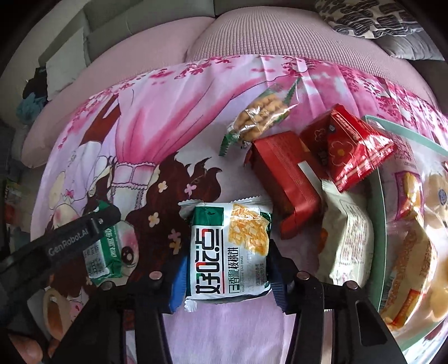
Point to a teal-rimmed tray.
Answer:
(381, 224)

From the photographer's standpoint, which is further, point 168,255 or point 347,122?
point 168,255

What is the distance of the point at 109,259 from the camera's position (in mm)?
121

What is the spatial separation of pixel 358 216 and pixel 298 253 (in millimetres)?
53

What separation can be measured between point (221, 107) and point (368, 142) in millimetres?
147

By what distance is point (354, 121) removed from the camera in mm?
90

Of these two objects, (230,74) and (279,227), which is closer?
(279,227)

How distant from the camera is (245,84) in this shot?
0.18 metres

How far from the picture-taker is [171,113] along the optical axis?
180 millimetres

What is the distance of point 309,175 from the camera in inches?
4.29

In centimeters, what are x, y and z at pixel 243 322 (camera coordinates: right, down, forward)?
(1.3, 9.8, 10.8)

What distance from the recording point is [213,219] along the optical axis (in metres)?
0.10

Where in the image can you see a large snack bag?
(414,252)

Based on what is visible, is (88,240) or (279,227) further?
(279,227)

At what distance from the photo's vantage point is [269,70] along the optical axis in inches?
7.19

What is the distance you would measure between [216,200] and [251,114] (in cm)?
7.3

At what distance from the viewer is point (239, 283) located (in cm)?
8.8

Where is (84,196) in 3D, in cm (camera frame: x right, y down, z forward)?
(-18.3, -0.1, 16.5)

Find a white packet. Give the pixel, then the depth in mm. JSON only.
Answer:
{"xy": [347, 238], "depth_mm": 85}

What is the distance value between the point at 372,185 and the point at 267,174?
0.298ft
